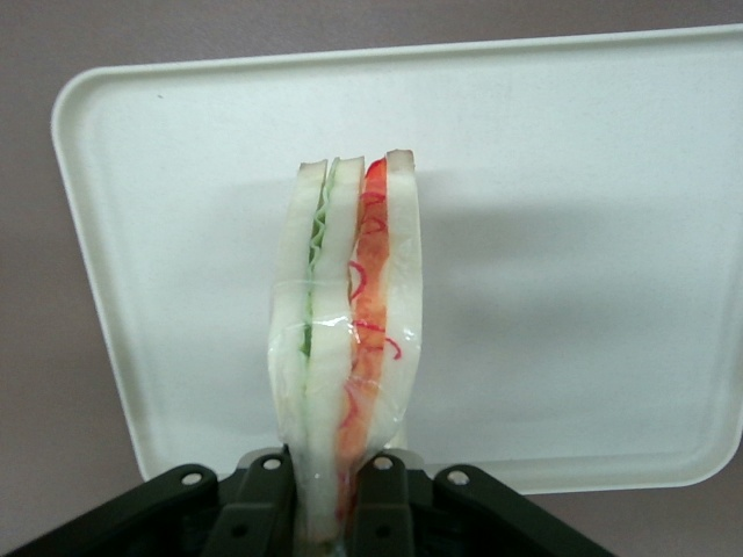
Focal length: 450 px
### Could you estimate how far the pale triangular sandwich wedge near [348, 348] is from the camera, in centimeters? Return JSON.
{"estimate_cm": 13.5}

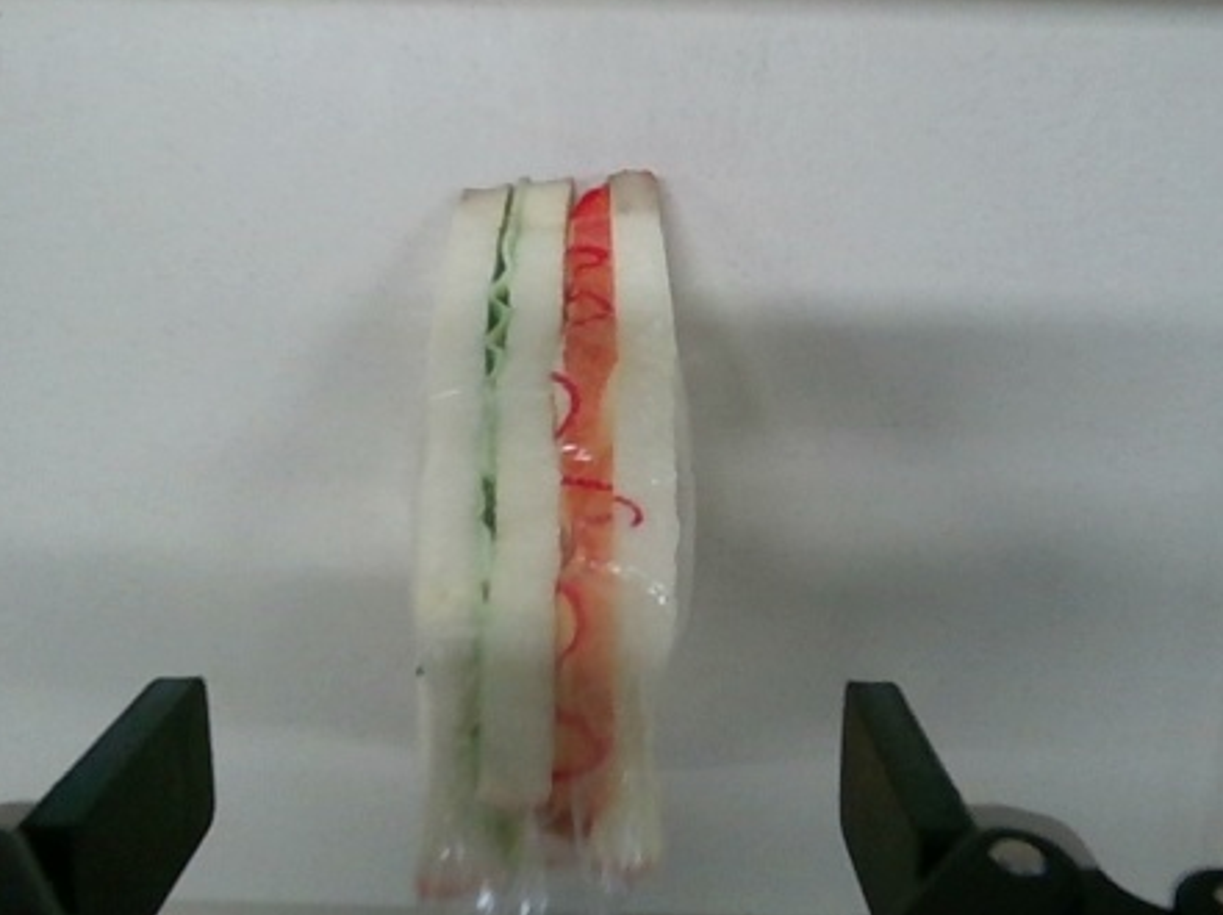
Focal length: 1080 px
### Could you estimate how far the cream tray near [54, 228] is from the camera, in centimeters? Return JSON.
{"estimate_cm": 25.8}

